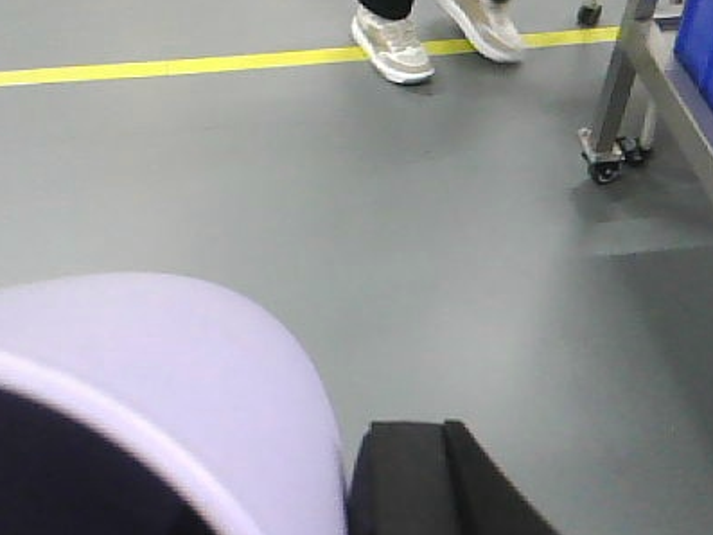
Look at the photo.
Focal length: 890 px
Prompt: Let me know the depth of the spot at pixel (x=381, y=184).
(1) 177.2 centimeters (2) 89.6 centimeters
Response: (1)

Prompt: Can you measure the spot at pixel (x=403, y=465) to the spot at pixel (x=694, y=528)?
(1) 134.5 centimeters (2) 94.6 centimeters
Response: (1)

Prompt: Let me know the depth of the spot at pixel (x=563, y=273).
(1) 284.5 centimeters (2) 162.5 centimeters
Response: (2)

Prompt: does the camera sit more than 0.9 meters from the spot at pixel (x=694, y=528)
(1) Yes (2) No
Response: (1)

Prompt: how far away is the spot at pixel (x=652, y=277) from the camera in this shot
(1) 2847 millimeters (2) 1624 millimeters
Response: (2)

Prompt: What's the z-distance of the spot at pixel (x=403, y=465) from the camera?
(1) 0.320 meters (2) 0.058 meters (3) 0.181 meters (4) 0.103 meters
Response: (4)

